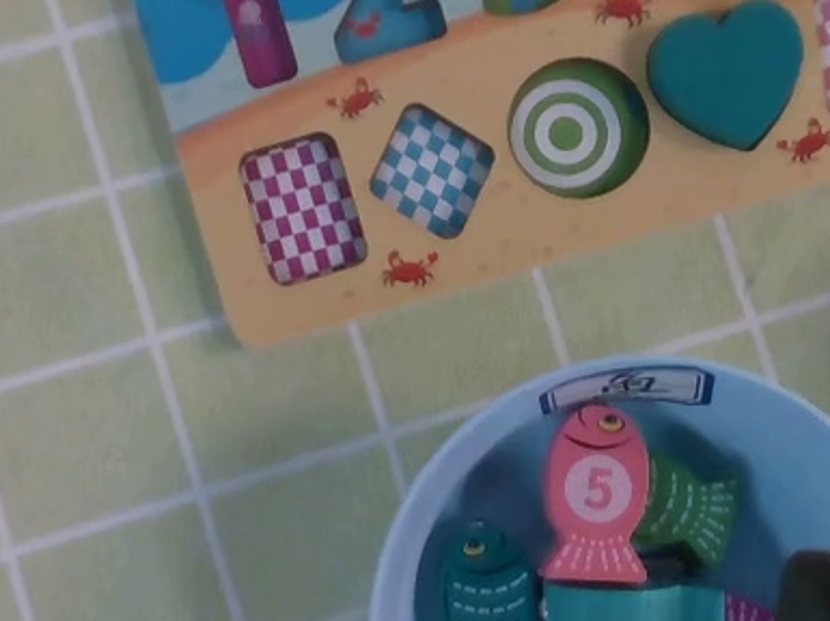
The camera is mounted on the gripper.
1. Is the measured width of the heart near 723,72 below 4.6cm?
yes
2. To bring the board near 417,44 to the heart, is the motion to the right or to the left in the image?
right
